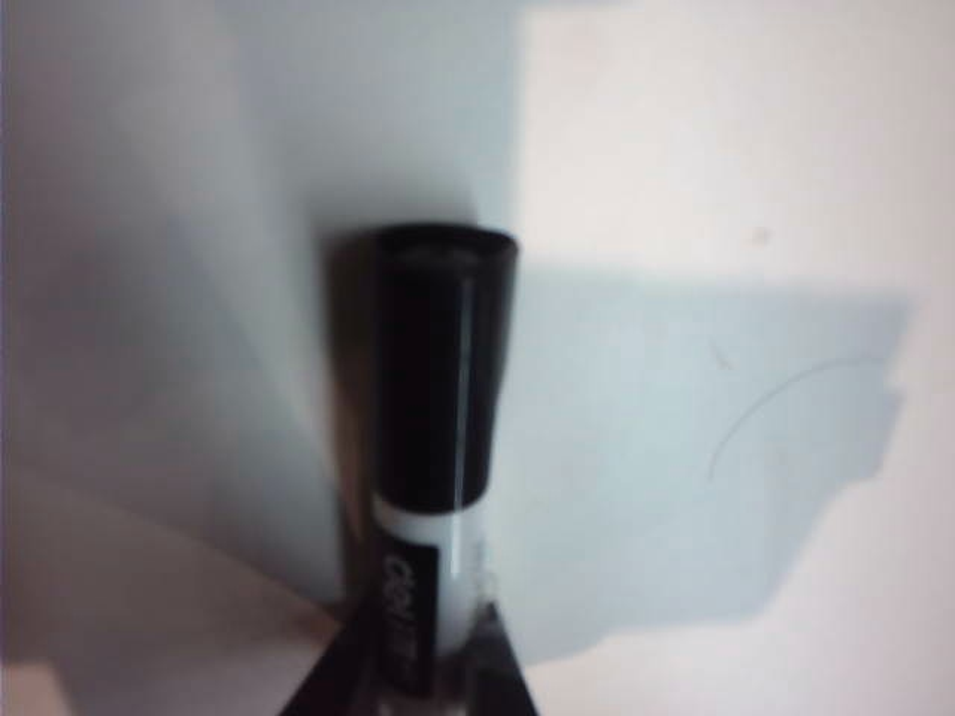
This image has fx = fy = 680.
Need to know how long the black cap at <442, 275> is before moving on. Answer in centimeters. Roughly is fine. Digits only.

3

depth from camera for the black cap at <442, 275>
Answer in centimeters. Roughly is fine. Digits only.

7

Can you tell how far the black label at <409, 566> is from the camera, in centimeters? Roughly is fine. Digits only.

8

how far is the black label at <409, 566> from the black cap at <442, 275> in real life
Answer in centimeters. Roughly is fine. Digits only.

4

